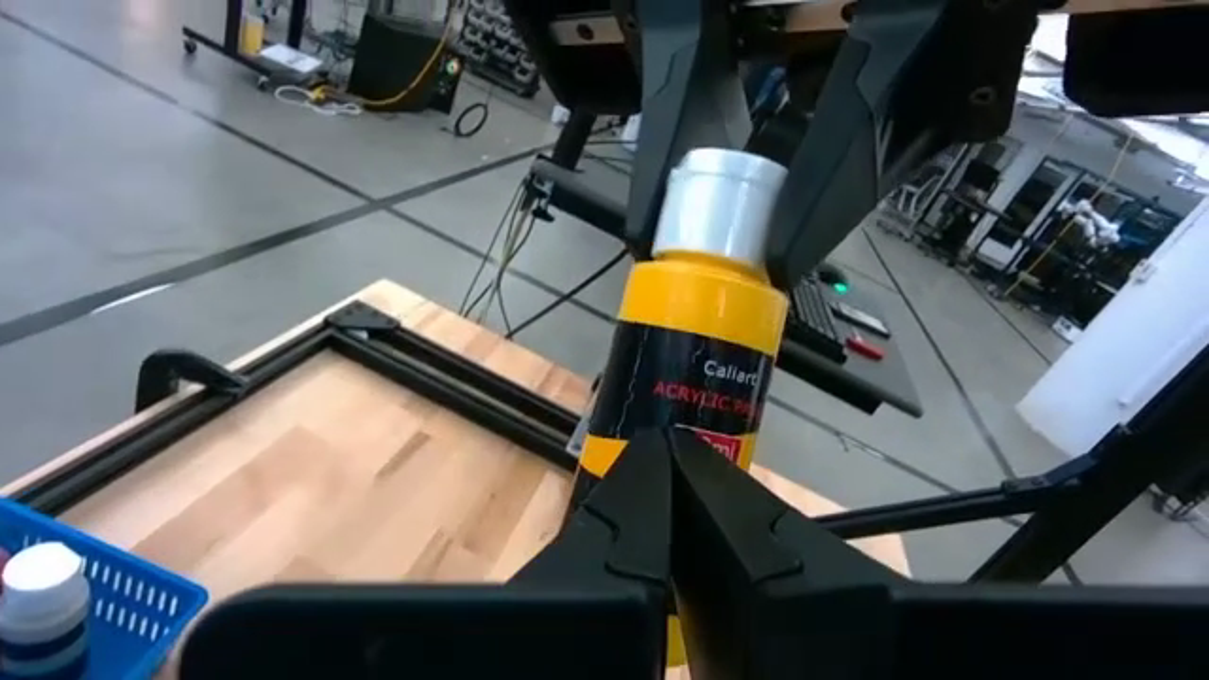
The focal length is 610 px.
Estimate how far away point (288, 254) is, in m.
2.36
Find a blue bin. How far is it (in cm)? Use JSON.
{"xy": [148, 601], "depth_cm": 35.1}
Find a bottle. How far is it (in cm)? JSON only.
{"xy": [686, 378], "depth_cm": 11.3}
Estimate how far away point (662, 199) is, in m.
0.13
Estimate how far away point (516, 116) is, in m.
5.37
